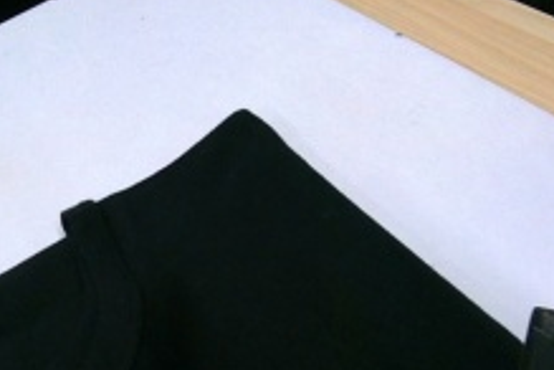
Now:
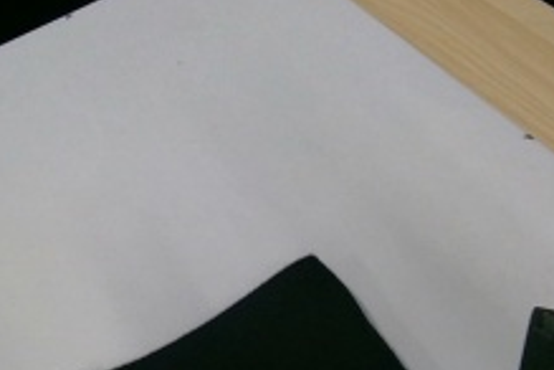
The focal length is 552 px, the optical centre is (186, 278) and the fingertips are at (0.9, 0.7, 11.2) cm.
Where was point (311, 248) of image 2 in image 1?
[243, 106]
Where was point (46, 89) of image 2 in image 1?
[41, 45]
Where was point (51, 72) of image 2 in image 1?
[44, 34]
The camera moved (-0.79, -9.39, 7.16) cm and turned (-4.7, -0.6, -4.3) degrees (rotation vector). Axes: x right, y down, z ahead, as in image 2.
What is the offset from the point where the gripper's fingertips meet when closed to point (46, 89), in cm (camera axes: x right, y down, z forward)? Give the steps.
Match in image 1: (41, 45)
Lens distortion: small
Without the rotation = (41, 45) rotated by (4.7, 0.6, 4.3) degrees = (62, -20)
Disparity in y = -20 - 89 = -109 px
Pixels from centre = -20 - 278 = -298 px
Depth = (focal length · move down - pixels from centre · move ahead) / disparity = (552 · (-9.39) - (-298) · 7.16) / (-109) = (-5183.28 - (-2133.68)) / (-109) = -3049.6 / (-109) = 28.0 cm
Right of the camera = (x - centre x) · depth / focal length = (46 - 186) · 28.0 / 552 = -7.1 cm
Down from the camera = (y - centre y) · depth / focal length = (89 - 278) · 28.0 / 552 = -9.6 cm
From the fingertips = (right, down, depth) - fingertips = (-7.1, -9.6, 28.0) - (0.9, 0.7, 11.2) = (-8.0, -10.3, 16.8) cm
Between the fingers? no
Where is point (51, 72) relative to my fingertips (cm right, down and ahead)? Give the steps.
Match in image 1: (44, 34)
Lens distortion: small
Without the rotation = (44, 34) rotated by (4.7, 0.6, 4.3) degrees = (65, -32)
Disparity in y = -32 - 72 = -104 px
Pixels from centre = -32 - 278 = -310 px
Depth = (focal length · move down - pixels from centre · move ahead) / disparity = (552 · (-9.39) - (-310) · 7.16) / (-104) = (-5183.28 - (-2219.6)) / (-104) = -2963.68 / (-104) = 28.5 cm
Right of the camera = (x - centre x) · depth / focal length = (51 - 186) · 28.5 / 552 = -7.0 cm
Down from the camera = (y - centre y) · depth / focal length = (72 - 278) · 28.5 / 552 = -10.6 cm
From the fingertips = (right, down, depth) - fingertips = (-7.0, -10.6, 28.5) - (0.9, 0.7, 11.2) = (-7.9, -11.3, 17.3) cm
Between the fingers? no
